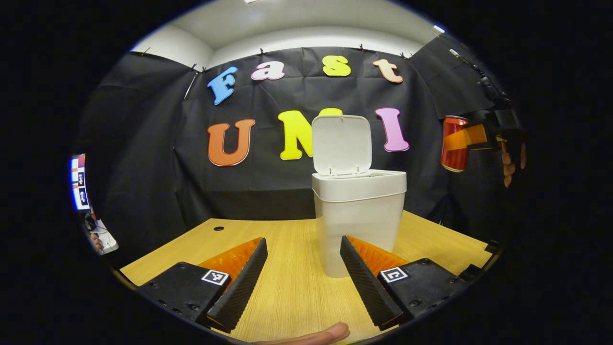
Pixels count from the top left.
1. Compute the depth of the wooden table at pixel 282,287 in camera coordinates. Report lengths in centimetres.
26.3 cm
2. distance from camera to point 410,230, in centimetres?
47.4 cm
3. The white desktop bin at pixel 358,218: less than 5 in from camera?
no
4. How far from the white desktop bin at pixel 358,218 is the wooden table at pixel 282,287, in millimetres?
251 mm
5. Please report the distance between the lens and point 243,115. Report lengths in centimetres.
75.5 cm
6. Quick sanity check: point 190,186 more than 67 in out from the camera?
no
